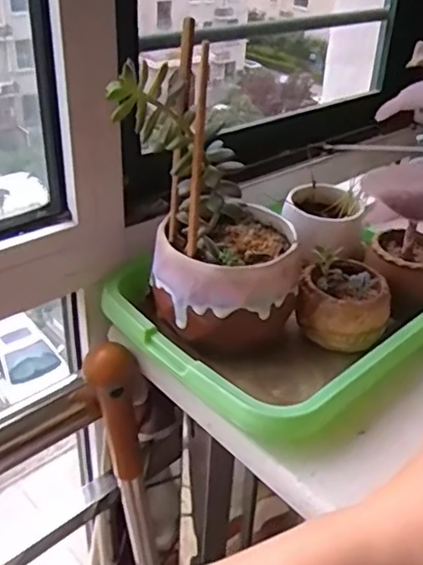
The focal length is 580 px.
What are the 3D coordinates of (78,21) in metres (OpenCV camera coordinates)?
(-0.104, -0.203, 0.442)

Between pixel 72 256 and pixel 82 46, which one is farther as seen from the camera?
pixel 72 256

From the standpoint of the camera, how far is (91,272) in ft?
1.854

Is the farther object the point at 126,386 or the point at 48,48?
the point at 126,386

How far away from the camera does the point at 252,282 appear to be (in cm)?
47.1

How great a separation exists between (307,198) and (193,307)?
0.257 meters

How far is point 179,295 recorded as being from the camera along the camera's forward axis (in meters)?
0.482

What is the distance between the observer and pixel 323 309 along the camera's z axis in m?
0.515

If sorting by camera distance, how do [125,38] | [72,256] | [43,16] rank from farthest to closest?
[72,256], [125,38], [43,16]

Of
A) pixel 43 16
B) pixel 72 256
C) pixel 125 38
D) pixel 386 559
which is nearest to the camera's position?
pixel 386 559

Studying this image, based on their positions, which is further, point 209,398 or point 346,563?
point 209,398

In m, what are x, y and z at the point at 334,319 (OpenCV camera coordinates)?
(0.108, 0.032, 0.510)

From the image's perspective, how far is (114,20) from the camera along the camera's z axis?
18.08 inches

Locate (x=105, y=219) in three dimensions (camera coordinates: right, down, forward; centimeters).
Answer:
(-9.9, -6.0, 54.7)

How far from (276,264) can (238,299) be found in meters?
0.043

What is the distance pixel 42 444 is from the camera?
546 millimetres

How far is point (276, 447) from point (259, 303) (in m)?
0.112

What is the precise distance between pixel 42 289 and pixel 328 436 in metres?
0.282

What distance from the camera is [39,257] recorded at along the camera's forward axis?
0.520 m

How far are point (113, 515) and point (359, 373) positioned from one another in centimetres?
35.9

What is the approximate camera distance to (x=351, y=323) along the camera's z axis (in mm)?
505

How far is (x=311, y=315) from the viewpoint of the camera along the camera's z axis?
0.522m

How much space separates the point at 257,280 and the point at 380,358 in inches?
4.80
